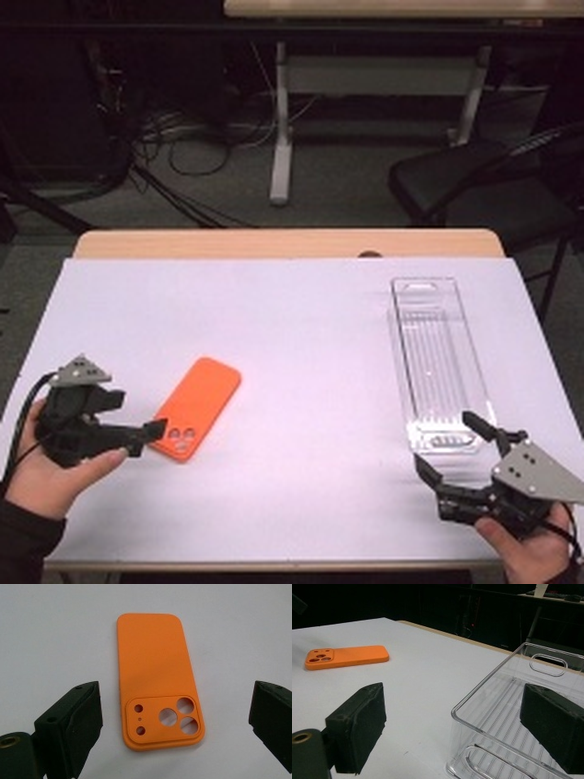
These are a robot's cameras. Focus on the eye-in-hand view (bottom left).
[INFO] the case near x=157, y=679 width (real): 7.6cm
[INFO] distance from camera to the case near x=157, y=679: 19.9cm
